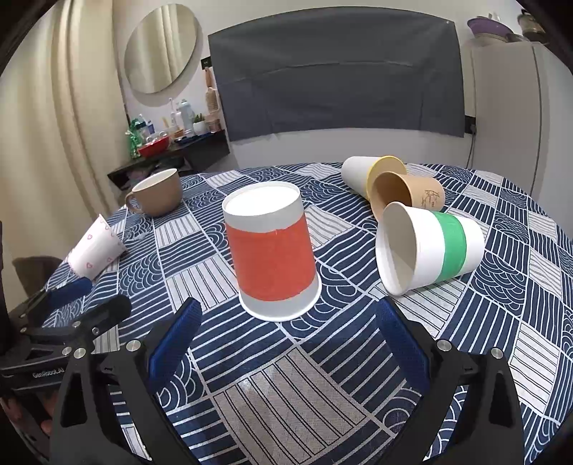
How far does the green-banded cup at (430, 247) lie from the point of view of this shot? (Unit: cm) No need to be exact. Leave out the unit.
13
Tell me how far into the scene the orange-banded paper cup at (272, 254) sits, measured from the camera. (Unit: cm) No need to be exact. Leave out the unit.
14
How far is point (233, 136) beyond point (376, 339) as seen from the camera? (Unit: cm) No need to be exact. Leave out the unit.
86
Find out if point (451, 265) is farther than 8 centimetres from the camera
Yes.
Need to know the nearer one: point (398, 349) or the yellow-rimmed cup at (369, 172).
point (398, 349)
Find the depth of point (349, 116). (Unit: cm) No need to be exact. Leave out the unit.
82
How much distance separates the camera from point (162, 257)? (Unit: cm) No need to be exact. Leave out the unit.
26
